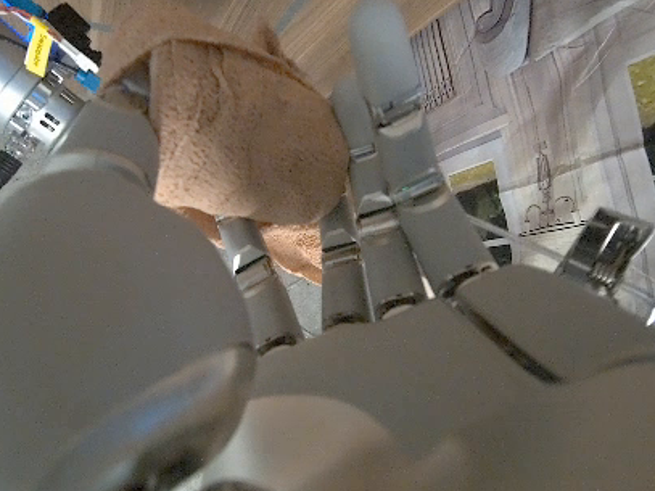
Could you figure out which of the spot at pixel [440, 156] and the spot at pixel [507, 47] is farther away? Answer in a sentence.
Checking the spot at pixel [440, 156] against the spot at pixel [507, 47], the farther from the camera turns out to be the spot at pixel [440, 156].

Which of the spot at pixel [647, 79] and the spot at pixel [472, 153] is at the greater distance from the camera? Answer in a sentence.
Seen from the camera, of the spot at pixel [647, 79] and the spot at pixel [472, 153] the further one is the spot at pixel [472, 153].

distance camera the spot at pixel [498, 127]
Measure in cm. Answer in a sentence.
Relative to the camera, the spot at pixel [498, 127] sits at a depth of 60.6 centimetres.

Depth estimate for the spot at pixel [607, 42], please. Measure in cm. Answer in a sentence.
The camera sees the spot at pixel [607, 42] at a depth of 47.7 centimetres.

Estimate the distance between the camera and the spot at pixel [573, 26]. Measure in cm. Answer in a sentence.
The camera depth at the spot at pixel [573, 26] is 50.5 centimetres.

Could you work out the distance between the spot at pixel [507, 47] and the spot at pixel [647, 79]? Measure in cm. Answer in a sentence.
A straight line from the spot at pixel [507, 47] to the spot at pixel [647, 79] would be 18.8 centimetres long.

